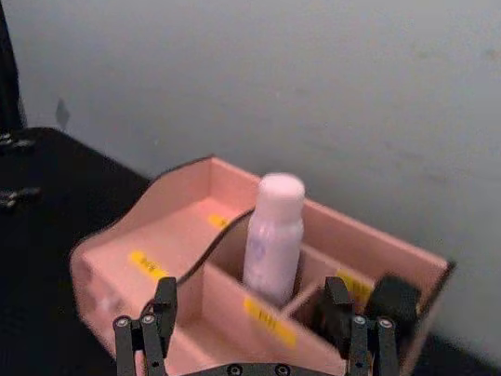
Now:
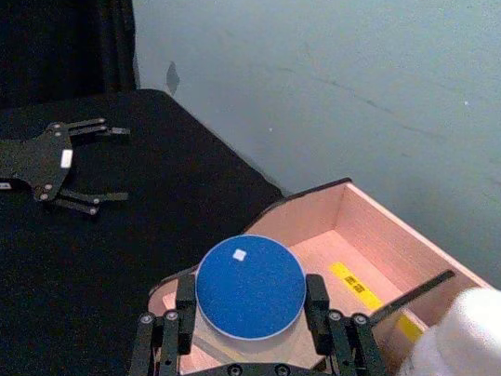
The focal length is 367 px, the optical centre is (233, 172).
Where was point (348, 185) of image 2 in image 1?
[213, 160]
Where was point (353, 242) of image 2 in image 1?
[223, 201]
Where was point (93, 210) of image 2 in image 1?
[11, 203]
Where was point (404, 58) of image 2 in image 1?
[237, 69]
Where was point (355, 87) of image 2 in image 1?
[210, 94]
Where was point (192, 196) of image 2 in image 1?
[95, 205]
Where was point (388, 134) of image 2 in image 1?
[238, 124]
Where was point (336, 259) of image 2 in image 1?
[212, 214]
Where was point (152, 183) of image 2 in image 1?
[56, 201]
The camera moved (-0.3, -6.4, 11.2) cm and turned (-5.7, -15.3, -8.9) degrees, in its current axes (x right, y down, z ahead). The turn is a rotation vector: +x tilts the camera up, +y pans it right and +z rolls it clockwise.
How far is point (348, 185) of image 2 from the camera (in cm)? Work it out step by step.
Match in image 1: (213, 160)
Lens distortion: small
With the camera's turn undone = (213, 160) rotated by (5.7, 15.3, 8.9) degrees = (317, 127)
Disparity in y = 127 - 185 = -58 px
Pixels from centre = 127 - 172 = -45 px
Depth = (focal length · move down - pixels from centre · move ahead) / disparity = (367 · (-6.4) - (-45) · 11.2) / (-58) = (-2348.8 - (-504)) / (-58) = -1844.8 / (-58) = 31.8 cm
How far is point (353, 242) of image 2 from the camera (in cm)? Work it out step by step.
Match in image 1: (223, 201)
Lens distortion: small
With the camera's turn undone = (223, 201) rotated by (5.7, 15.3, 8.9) degrees = (321, 170)
Disparity in y = 170 - 242 = -72 px
Pixels from centre = 170 - 172 = -2 px
Depth = (focal length · move down - pixels from centre · move ahead) / disparity = (367 · (-6.4) - (-2) · 11.2) / (-72) = (-2348.8 - (-22.4)) / (-72) = -2326.4 / (-72) = 32.3 cm
